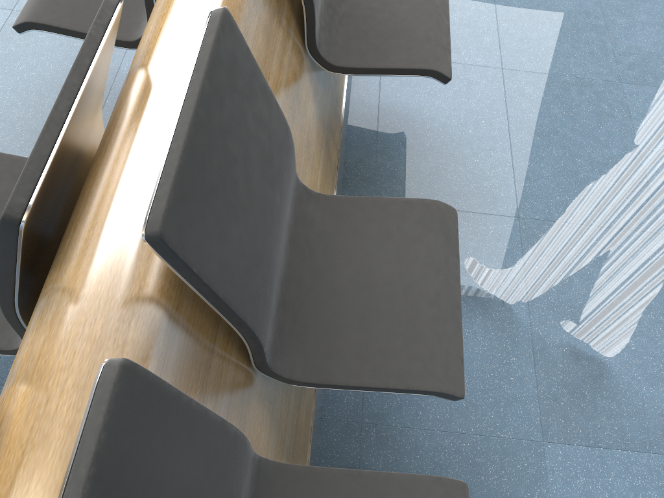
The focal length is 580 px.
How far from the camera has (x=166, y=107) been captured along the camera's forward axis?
101 cm

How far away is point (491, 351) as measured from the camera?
167 cm

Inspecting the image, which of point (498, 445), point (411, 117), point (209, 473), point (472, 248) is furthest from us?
point (411, 117)

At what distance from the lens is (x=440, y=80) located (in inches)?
67.2

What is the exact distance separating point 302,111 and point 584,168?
1.11 meters

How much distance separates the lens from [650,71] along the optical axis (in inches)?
94.1

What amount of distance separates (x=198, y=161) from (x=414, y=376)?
63 centimetres

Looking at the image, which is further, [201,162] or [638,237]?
[638,237]

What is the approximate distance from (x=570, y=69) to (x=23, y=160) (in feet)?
6.71

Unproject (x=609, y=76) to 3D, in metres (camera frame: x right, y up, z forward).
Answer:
(1.14, 0.70, 2.35)

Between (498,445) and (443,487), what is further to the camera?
(498,445)

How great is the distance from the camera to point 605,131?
218cm

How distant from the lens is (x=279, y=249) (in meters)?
1.17

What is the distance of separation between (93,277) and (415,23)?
1.36m

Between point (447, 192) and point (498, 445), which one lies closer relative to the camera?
point (498, 445)

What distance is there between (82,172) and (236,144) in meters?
0.42

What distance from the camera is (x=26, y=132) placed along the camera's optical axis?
196 cm

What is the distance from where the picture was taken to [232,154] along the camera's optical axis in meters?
0.97

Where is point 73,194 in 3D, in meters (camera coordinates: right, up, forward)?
(-0.53, 0.11, 1.18)

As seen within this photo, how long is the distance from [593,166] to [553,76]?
1.54ft

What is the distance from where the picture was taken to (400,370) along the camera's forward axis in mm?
1194

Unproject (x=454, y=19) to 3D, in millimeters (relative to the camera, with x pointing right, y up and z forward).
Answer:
(525, 984, 2469)

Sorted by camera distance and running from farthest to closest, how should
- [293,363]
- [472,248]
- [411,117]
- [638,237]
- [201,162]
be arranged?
1. [411,117]
2. [472,248]
3. [638,237]
4. [293,363]
5. [201,162]
